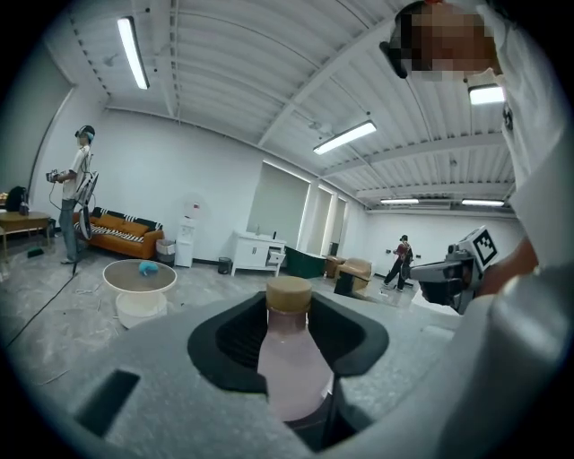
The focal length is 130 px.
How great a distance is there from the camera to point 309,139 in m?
2.453

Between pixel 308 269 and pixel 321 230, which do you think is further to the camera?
pixel 321 230

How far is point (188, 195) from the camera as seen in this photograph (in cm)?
225.9

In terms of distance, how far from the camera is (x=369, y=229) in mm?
5303

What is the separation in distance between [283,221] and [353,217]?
303.7 centimetres

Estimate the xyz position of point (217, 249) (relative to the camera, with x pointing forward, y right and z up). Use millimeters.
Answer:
(2618, -1476, -486)

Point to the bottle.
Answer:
(290,354)

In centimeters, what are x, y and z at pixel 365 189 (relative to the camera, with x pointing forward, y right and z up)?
(421.5, 265.7, 127.2)

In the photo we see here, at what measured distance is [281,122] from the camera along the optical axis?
188.2 centimetres

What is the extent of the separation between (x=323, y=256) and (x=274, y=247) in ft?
5.437

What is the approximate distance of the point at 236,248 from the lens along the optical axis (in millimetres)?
2345

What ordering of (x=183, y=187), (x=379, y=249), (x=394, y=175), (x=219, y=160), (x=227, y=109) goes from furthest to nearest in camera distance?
(x=379, y=249) → (x=394, y=175) → (x=219, y=160) → (x=183, y=187) → (x=227, y=109)

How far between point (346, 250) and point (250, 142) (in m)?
4.679

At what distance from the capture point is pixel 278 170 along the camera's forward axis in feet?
10.816

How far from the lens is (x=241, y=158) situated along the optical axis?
273.5 centimetres

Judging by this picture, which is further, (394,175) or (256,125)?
(394,175)

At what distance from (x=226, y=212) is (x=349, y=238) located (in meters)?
4.321

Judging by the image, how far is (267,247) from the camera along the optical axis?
2672mm
